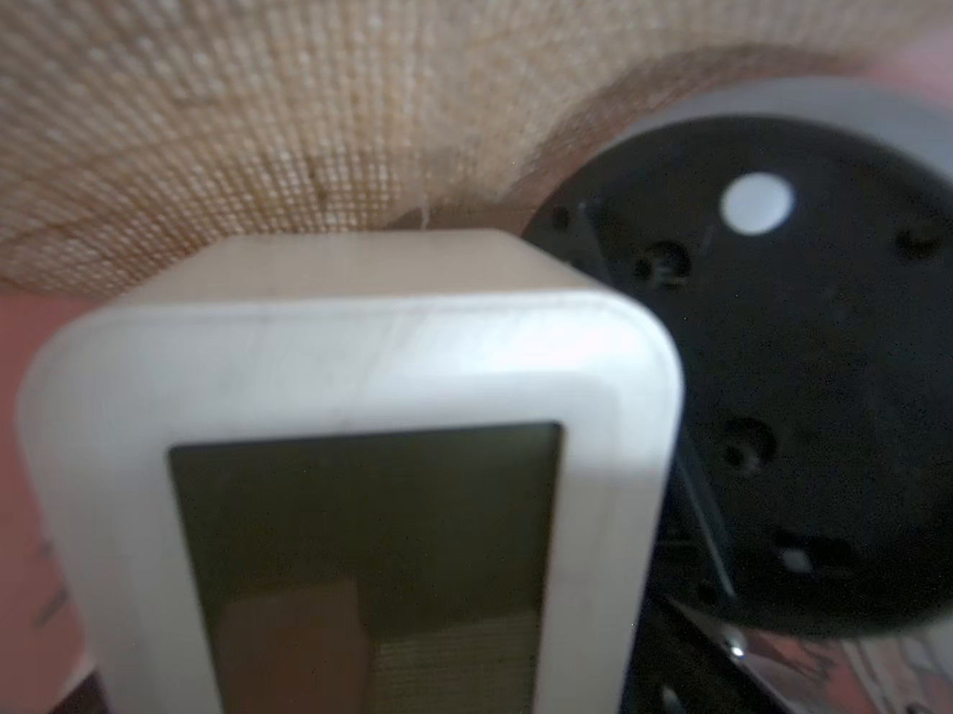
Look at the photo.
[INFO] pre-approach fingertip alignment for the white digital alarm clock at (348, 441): left 9 millimetres and up 54 millimetres
